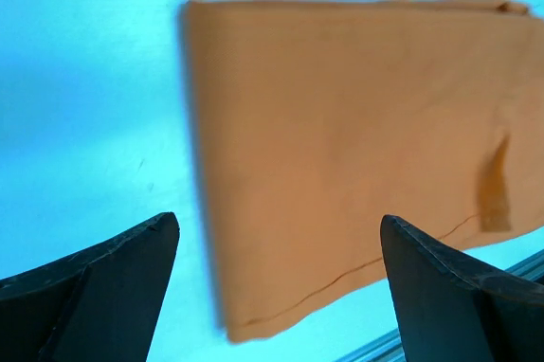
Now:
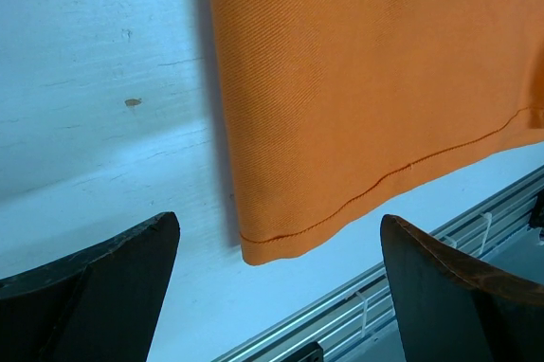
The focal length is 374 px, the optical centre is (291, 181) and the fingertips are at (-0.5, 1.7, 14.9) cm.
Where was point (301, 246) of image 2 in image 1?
[271, 330]
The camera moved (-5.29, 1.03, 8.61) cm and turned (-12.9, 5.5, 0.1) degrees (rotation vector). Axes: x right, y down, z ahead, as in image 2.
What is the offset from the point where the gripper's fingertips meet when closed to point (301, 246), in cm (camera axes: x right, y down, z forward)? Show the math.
In image 1: (271, 330)
Lens distortion: small
Without the rotation = (271, 330) rotated by (12.9, -5.5, -0.1) degrees = (237, 240)
Disparity in x = 237 - 301 = -64 px
Pixels from centre = 237 - 291 = -54 px
Depth = (focal length * move right - pixels from centre * move ahead) / disparity = (374 * (-5.29) - (-54) * 8.61) / (-64) = (-1978.46 - (-464.94)) / (-64) = -1513.52 / (-64) = 23.6 cm
Right of the camera = (x - centre x) * depth / focal length = (301 - 291) * 23.6 / 374 = 0.6 cm
Down from the camera = (y - centre y) * depth / focal length = (246 - 181) * 23.6 / 374 = 4.1 cm
Offset = (right, down, depth) - fingertips = (0.6, 4.1, 23.6) - (-0.5, 1.7, 14.9) = (1.1, 2.4, 8.7) cm
Between the fingers? no
